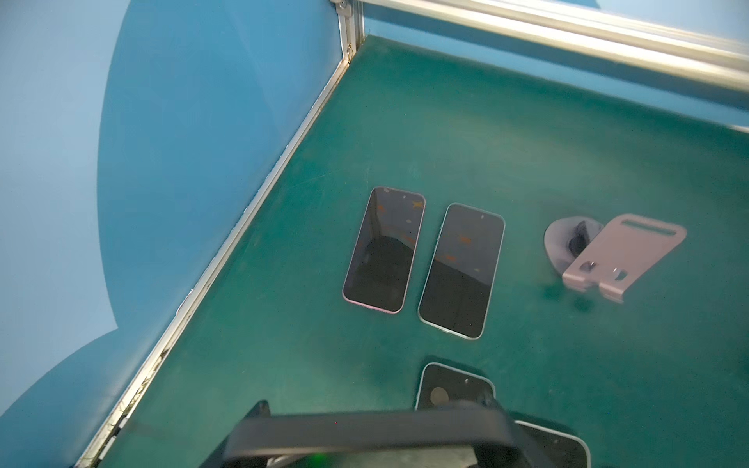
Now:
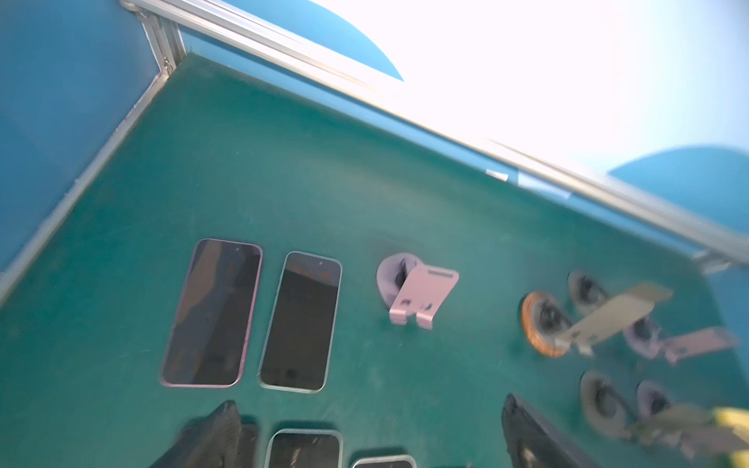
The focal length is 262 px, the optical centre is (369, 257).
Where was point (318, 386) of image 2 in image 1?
[475, 335]
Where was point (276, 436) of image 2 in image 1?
[429, 366]
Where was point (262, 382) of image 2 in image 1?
[421, 316]
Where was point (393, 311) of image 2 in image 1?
[568, 276]
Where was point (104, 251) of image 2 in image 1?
[309, 192]
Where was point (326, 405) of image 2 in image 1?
[481, 356]
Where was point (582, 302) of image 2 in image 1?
out of view
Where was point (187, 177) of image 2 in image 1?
[364, 137]
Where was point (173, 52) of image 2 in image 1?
[356, 37]
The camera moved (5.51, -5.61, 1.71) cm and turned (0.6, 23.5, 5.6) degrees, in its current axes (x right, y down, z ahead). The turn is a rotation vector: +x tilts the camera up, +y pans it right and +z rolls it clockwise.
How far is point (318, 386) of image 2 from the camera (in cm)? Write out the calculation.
Same point in image 1: (475, 335)
Lens distortion: small, but non-square pixels can throw off triangulation
Depth by eye ≈ 28.6 cm
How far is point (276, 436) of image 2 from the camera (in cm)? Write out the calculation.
Same point in image 1: (429, 366)
Lens distortion: small, but non-square pixels can throw off triangulation
Depth by eye ≈ 26.0 cm
